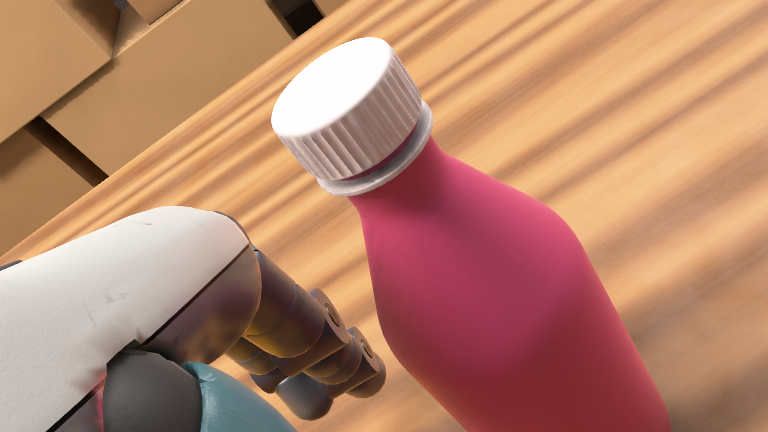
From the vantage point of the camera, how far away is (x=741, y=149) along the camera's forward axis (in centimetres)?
27.8

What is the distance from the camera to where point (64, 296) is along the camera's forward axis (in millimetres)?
91

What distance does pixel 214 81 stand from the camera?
1860mm

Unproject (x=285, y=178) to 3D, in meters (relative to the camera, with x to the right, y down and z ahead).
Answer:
(-0.074, -0.028, 0.475)

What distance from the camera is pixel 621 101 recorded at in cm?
33.8

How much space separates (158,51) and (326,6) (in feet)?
1.63

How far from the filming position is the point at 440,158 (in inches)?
5.58

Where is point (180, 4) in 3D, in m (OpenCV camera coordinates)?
(-0.561, -0.583, 1.736)

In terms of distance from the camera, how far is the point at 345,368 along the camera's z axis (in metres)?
0.21

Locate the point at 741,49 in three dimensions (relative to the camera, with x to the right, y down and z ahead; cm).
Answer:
(18.0, -8.4, 31.7)

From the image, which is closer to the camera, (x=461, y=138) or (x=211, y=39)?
(x=461, y=138)

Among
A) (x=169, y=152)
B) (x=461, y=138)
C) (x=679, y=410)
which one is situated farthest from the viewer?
(x=169, y=152)

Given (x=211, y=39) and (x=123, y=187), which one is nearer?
(x=123, y=187)

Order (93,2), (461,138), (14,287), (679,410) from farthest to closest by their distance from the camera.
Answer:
(93,2), (461,138), (679,410), (14,287)

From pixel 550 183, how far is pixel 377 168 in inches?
8.42

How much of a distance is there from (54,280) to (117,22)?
2162 millimetres

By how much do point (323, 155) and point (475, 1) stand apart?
0.42m

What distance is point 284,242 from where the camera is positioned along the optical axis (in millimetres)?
419

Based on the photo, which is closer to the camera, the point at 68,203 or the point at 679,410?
the point at 679,410

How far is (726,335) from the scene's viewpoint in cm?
22.9

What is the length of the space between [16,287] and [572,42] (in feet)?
1.22

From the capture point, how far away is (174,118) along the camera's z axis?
1885 mm

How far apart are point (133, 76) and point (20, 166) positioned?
18.06 inches
